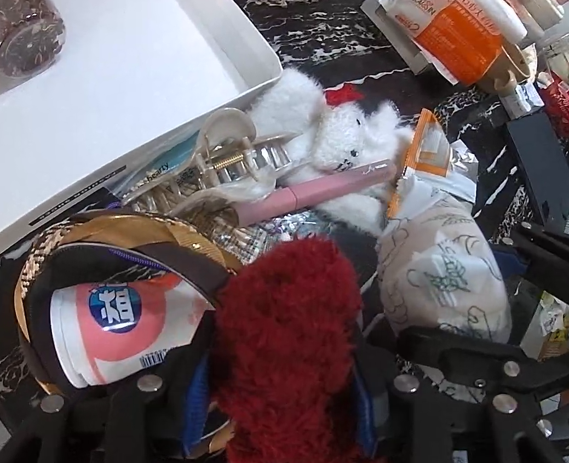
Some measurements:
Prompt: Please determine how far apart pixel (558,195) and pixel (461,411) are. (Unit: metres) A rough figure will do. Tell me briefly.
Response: approx 0.57 meters

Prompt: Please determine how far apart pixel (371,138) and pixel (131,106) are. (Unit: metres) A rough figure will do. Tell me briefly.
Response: approx 0.19 meters

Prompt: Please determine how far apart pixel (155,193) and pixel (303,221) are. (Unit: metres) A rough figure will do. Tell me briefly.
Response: approx 0.11 meters

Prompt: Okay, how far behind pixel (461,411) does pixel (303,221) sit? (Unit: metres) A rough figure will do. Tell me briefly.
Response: 0.17 meters.

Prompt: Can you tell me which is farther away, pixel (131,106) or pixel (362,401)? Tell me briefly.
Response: That's pixel (131,106).

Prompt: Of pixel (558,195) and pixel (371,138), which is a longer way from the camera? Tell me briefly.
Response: Pixel (558,195) is more distant.

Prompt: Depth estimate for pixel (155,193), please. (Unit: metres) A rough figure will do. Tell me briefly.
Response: The depth is 0.19 meters.

